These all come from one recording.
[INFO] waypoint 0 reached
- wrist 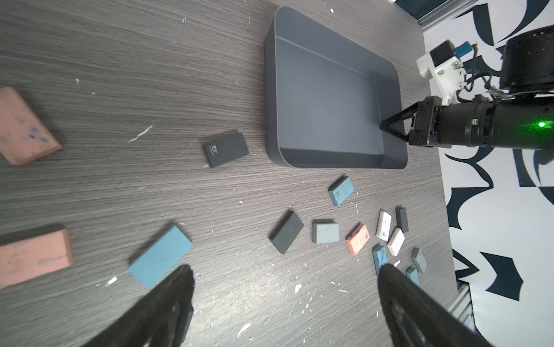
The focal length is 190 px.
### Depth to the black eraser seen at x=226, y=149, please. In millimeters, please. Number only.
212

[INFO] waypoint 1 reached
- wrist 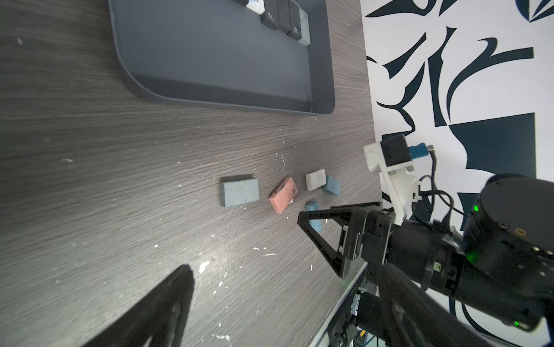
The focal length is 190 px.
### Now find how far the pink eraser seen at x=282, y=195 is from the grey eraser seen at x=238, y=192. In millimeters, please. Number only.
71

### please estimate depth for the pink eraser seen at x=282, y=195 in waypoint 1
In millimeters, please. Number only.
265

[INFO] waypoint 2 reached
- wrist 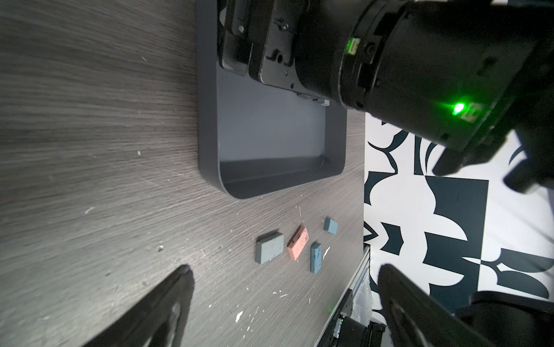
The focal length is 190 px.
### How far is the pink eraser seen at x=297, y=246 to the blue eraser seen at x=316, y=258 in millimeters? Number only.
81

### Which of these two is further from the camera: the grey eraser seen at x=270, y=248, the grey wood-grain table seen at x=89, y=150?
grey eraser

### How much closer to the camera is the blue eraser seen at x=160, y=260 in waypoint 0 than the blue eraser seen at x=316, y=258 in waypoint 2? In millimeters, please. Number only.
192

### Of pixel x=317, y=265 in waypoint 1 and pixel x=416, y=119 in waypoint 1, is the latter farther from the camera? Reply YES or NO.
YES

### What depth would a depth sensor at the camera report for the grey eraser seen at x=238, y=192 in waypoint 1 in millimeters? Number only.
215

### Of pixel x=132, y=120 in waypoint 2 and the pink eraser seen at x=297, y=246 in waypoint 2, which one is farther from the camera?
pink eraser seen at x=297, y=246 in waypoint 2

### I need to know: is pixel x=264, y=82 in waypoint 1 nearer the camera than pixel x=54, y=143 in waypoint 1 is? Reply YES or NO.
NO

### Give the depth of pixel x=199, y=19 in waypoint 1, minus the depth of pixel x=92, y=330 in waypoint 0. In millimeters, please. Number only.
47

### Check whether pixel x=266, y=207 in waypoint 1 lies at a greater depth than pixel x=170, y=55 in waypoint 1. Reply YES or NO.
YES

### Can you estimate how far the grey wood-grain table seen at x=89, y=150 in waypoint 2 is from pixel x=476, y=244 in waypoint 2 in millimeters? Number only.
815

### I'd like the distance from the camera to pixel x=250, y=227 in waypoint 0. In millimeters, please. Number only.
225

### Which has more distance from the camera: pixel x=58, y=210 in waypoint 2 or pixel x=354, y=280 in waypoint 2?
pixel x=354, y=280 in waypoint 2

